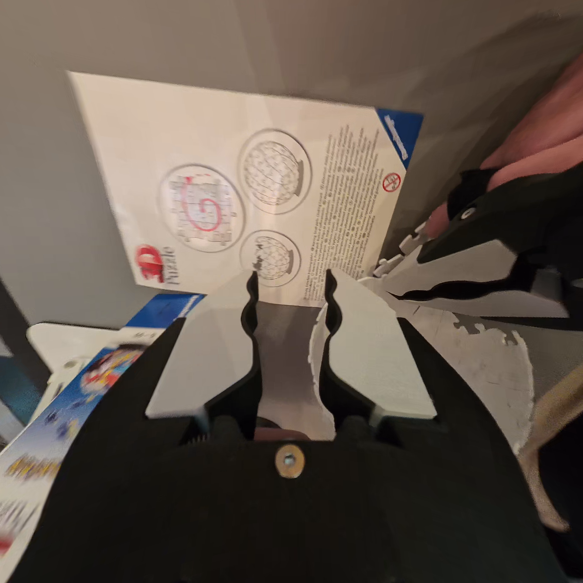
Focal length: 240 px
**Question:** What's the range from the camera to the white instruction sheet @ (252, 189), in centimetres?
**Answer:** 17.4 centimetres

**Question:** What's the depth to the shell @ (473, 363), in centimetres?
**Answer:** 17.6 centimetres

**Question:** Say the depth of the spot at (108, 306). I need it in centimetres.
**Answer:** 24.5 centimetres

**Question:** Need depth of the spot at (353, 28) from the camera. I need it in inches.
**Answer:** 5.0 inches

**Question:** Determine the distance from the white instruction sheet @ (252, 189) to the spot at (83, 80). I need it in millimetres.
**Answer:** 114 millimetres

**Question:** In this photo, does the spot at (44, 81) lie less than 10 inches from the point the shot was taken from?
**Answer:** yes

